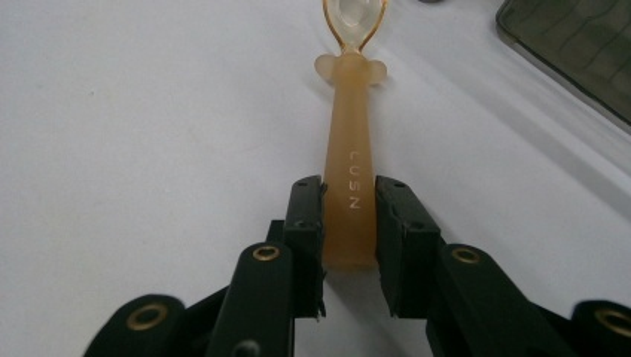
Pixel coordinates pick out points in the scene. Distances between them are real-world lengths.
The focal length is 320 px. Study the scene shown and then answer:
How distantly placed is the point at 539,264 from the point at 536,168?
34mm

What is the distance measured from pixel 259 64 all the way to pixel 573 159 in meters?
0.12

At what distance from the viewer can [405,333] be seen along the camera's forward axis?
9.8cm

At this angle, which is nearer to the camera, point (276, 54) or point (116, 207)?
point (116, 207)

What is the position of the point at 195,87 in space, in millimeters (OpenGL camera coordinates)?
(-48, 37, -129)

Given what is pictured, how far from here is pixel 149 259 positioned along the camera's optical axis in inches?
4.20

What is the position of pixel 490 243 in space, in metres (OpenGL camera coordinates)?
(0.058, -0.021, -0.107)

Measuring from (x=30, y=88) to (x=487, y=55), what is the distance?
0.19 m

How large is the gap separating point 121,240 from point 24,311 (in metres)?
0.03

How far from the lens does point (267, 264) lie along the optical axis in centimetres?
6.3

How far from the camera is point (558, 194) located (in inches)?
4.41

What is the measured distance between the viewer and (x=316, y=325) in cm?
9.9

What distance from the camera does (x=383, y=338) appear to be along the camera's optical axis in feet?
0.32

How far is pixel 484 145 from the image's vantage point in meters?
0.12

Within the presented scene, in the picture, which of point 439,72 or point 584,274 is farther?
point 439,72

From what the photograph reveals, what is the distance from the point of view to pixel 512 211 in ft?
0.36

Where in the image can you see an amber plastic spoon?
(351, 149)
